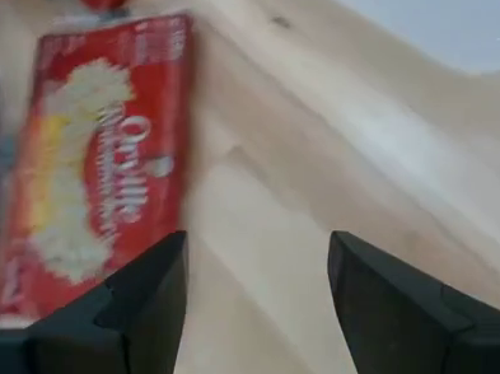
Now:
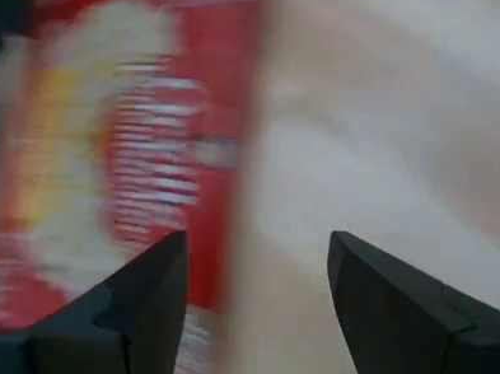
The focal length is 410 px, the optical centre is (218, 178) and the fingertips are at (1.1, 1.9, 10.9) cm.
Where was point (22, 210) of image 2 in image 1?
[29, 216]
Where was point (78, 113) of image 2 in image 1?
[66, 146]
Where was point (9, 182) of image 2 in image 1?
[19, 195]
